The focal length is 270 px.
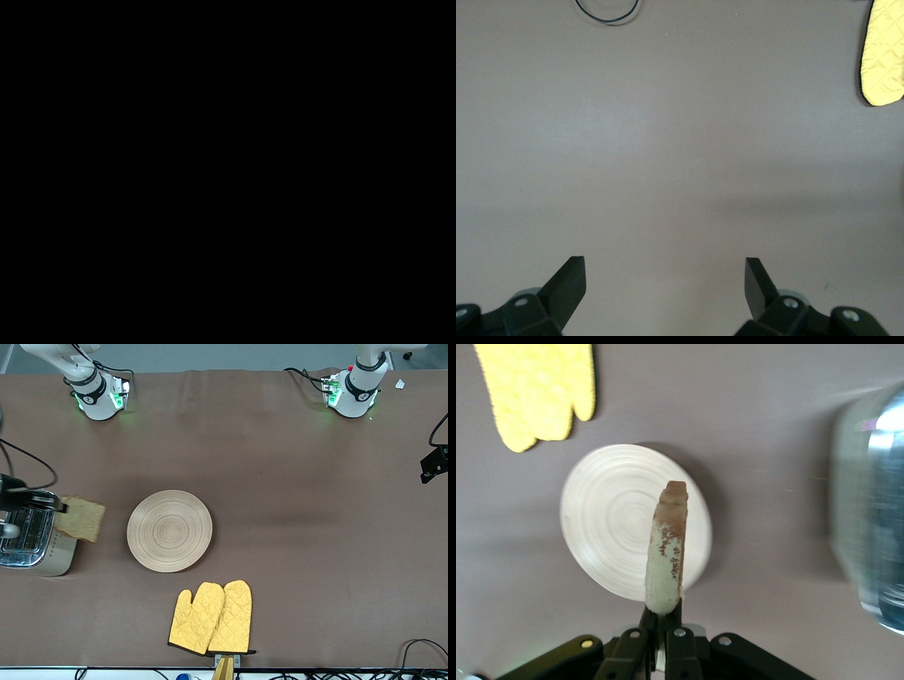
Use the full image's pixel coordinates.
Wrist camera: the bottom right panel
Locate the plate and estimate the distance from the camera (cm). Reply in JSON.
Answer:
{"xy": [627, 534], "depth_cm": 53.7}

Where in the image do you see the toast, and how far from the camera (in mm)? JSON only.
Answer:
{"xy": [667, 554], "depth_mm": 130}

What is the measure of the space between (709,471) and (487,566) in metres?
0.666

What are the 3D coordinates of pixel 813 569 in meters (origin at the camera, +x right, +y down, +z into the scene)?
(0.221, 0.095, 0.452)

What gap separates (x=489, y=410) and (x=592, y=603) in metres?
0.482

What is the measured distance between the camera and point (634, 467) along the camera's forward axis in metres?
0.475

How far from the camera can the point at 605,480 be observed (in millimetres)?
505

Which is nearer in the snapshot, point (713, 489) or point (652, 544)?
point (652, 544)

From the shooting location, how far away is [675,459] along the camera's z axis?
47.8 centimetres

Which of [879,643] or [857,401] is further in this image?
[879,643]

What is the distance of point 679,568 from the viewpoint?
0.435 ft

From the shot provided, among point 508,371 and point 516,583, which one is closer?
point 508,371

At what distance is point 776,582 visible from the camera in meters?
0.478

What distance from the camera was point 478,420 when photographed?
59.6cm

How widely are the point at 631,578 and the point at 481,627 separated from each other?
611 millimetres

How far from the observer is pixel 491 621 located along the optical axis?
79.1cm

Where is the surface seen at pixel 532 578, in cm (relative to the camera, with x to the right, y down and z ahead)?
(-37.8, 16.7, 68.1)

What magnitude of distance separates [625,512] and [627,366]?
0.847 ft

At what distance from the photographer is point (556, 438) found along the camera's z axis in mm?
521
